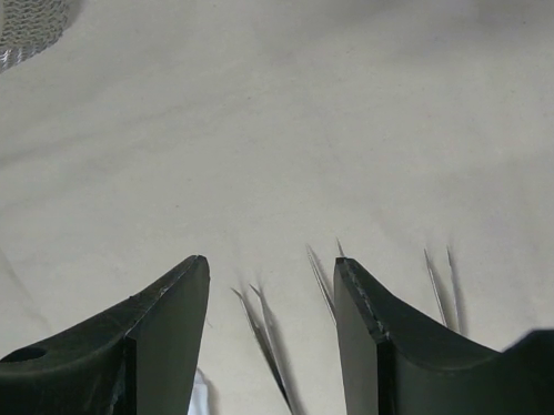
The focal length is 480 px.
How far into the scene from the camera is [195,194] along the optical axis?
0.264m

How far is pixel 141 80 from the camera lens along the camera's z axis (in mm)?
244

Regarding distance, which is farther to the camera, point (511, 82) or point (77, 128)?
point (77, 128)

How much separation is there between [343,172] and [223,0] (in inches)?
3.93

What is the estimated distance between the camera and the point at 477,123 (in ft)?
0.734

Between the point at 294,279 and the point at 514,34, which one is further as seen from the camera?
the point at 294,279

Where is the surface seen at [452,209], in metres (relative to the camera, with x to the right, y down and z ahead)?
(0.089, 0.001, 0.242)

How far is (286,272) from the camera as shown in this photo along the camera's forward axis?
0.899 ft

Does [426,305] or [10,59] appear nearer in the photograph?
[10,59]

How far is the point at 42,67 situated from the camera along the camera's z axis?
0.250 m

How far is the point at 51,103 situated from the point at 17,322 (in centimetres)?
15.7

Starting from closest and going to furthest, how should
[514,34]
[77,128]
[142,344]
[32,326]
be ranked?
[142,344] → [514,34] → [77,128] → [32,326]

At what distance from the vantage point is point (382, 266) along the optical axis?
0.262m

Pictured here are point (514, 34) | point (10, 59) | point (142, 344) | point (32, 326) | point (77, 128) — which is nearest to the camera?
point (142, 344)

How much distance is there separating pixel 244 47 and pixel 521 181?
149 millimetres

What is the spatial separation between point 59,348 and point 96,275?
23.5 cm

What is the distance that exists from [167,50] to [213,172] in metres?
0.065

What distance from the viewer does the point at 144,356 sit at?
0.084 meters

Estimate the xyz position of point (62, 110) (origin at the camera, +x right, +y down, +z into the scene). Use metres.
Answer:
(-0.114, -0.052, 0.258)

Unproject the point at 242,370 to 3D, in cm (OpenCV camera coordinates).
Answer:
(-2.2, 10.4, 30.8)

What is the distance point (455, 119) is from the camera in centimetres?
22.5

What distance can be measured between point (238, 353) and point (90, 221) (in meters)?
0.120

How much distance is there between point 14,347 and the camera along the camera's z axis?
33.4cm
